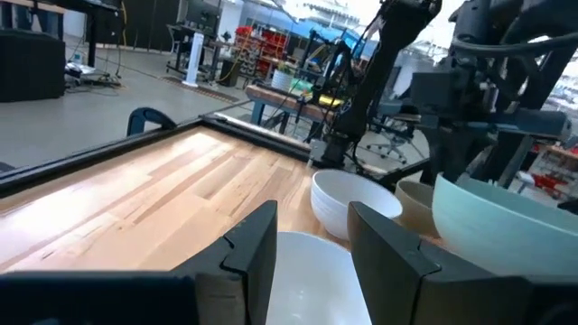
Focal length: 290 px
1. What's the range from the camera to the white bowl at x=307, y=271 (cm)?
31.0 cm.
